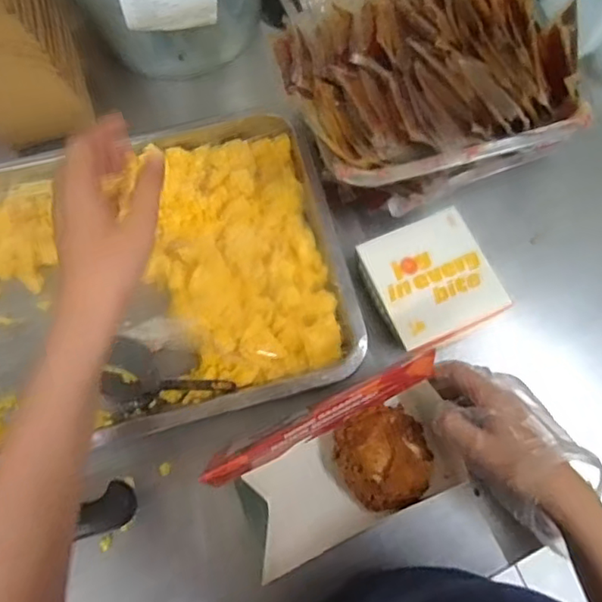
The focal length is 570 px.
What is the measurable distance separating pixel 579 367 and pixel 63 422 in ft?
1.710

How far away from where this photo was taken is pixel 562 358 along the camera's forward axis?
636 millimetres

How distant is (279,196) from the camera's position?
1.879ft

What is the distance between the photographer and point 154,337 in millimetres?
521

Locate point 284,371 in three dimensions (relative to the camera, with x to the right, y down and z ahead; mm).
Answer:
(-13, 58, 521)

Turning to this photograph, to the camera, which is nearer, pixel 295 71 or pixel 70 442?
pixel 70 442

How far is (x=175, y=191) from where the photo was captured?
1.925 feet

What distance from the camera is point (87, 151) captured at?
371 millimetres

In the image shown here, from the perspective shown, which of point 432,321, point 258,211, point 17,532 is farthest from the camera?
point 258,211

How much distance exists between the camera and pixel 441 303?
0.524 metres

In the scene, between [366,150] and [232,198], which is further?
[232,198]

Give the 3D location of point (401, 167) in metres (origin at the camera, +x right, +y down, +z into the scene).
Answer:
(0.089, -0.118, 0.483)

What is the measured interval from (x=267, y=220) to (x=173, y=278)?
0.354 feet

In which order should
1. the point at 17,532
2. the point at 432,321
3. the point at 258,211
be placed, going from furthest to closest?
the point at 258,211 > the point at 432,321 > the point at 17,532

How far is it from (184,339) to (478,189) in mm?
364

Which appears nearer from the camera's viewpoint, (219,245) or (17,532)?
(17,532)

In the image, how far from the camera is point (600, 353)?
0.618 meters

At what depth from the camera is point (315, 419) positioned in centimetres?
39.9

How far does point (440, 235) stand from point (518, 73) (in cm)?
16.4

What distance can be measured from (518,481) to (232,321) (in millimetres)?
276

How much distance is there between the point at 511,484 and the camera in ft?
1.479

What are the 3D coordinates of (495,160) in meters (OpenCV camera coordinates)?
(0.198, -0.143, 0.554)

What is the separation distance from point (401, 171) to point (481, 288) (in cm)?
13.5
